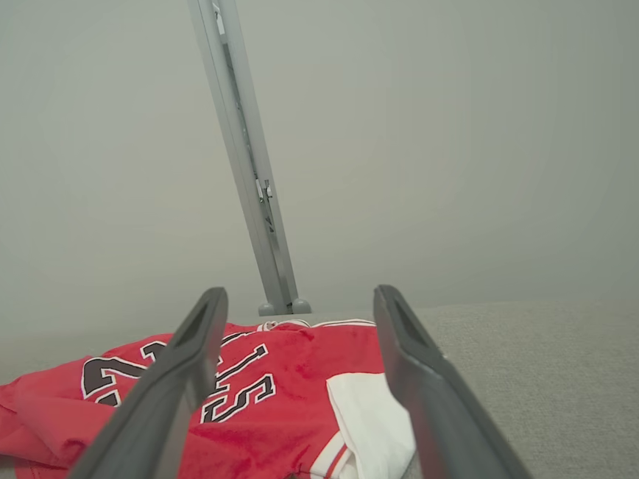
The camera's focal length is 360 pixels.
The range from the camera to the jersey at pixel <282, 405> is 11 inches.
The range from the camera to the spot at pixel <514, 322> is 15 inches.
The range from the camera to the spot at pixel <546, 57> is 22 inches.
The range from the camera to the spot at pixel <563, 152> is 23 inches.
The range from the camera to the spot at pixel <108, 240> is 30 inches.
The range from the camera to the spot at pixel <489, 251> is 26 inches.
